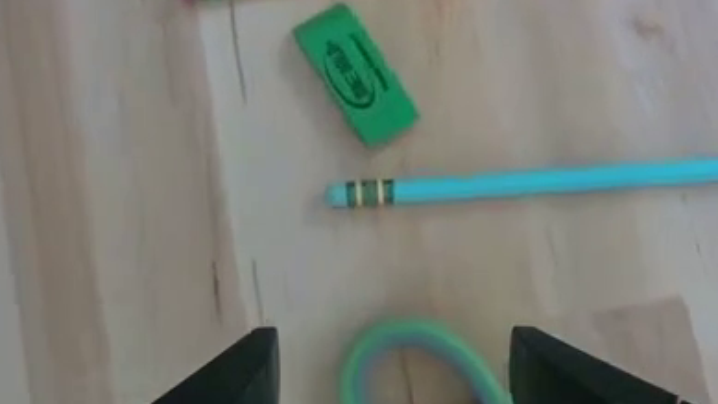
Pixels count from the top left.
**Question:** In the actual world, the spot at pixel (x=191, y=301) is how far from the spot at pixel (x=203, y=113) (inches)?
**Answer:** About 2.4 in apart.

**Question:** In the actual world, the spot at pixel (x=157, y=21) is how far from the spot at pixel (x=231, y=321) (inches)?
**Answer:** About 4.1 in apart.

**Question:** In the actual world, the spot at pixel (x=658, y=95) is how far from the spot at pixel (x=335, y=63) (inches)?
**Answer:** About 4.1 in apart.

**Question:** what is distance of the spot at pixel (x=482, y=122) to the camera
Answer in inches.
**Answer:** Approximately 7.7 in.

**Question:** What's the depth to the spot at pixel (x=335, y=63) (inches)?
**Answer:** I'd estimate 7.7 in.

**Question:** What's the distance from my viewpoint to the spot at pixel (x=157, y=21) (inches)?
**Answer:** Estimated at 8.1 in.

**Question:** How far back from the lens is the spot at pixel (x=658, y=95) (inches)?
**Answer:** That's 7.7 in.

